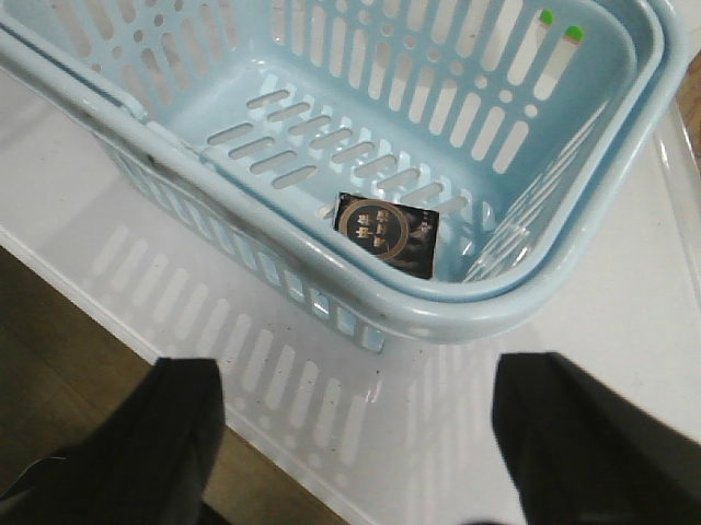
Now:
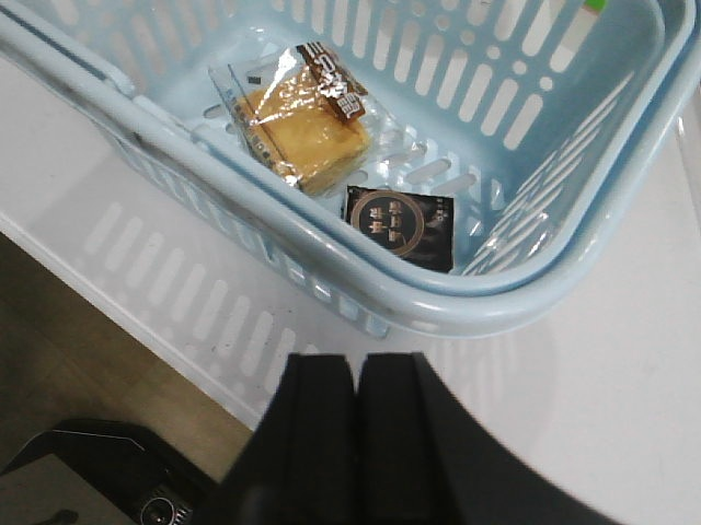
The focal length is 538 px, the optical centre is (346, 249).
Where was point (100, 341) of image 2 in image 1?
[99, 368]
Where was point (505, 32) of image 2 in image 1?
[491, 63]
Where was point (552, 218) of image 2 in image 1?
[533, 233]
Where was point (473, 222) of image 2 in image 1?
[465, 242]
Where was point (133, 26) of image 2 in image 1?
[142, 59]
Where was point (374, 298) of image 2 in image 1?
[367, 304]
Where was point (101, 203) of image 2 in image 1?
[108, 226]
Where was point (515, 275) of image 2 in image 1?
[499, 282]
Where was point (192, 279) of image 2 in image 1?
[195, 298]
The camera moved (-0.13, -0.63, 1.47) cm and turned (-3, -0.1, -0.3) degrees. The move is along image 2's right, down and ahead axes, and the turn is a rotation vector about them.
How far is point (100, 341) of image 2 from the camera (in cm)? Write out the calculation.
Same point in image 1: (99, 368)
Lens distortion: small
Corrected for the turn = (99, 368) rotated by (3, 0.1, 0.3) degrees = (102, 337)
Shift in y = 337 − 341 = -4 px, too small to triangulate
Depth ≈ 114.6 cm
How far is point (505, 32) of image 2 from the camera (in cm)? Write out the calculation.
Same point in image 1: (491, 63)
Lens distortion: small
Corrected for the turn = (491, 63) rotated by (3, 0.1, 0.3) degrees = (496, 32)
Shift in x = 496 − 505 = -9 px, too small to triangulate
Depth ≈ 32.1 cm
